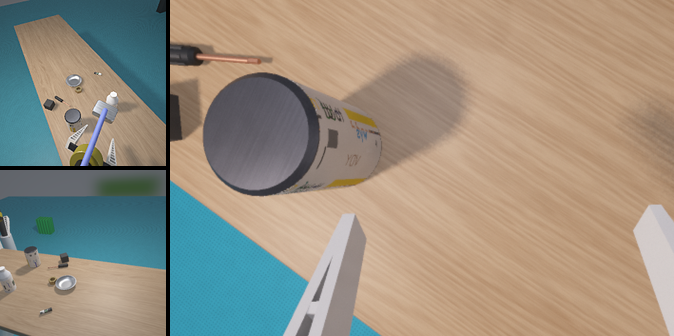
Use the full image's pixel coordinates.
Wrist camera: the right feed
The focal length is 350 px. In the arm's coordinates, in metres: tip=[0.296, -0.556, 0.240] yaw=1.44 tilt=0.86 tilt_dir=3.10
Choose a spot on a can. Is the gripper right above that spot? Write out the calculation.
Can: at (287, 138)
Where the gripper would land if lowered straight down: (504, 191)
Gap right in the picture: about -0.123 m
Gap up in the picture: about 0.040 m
Picture right, in the arm's axes = (cos(yaw), sin(yaw)) = (cos(1.44), sin(1.44)) = (0.130, 0.991)
Picture up, in the arm's axes = (-sin(yaw), cos(yaw)) = (-0.991, 0.130)
Move = gap right * picture right + gap up * picture up = -0.123 * (0.130, 0.991) + 0.040 * (-0.991, 0.130) = (-0.056, -0.117) m
New position = tip + move = (0.296, -0.556) + (-0.056, -0.117) = (0.240, -0.673) m
Distance to move = sqrt((-0.056)^2 + (-0.117)^2) = 0.130 m
Lined up (within 0.02 m)? 0.130 >= 0.02, so no
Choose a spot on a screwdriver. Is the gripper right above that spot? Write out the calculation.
Screwdriver: at (198, 57)
Where the gripper would land if lowered straight down: (504, 191)
Gap right in the picture: about -0.272 m
Gap up in the picture: about 0.129 m
Picture right, in the arm's axes = (cos(yaw), sin(yaw)) = (cos(1.44), sin(1.44)) = (0.130, 0.991)
Picture up, in the arm's axes = (-sin(yaw), cos(yaw)) = (-0.991, 0.130)
Move = gap right * picture right + gap up * picture up = -0.272 * (0.130, 0.991) + 0.129 * (-0.991, 0.130) = (-0.163, -0.253) m
New position = tip + move = (0.296, -0.556) + (-0.163, -0.253) = (0.133, -0.809) m
Distance to move = sqrt((-0.163)^2 + (-0.253)^2) = 0.301 m
Lined up (within 0.02 m)? 0.301 >= 0.02, so no
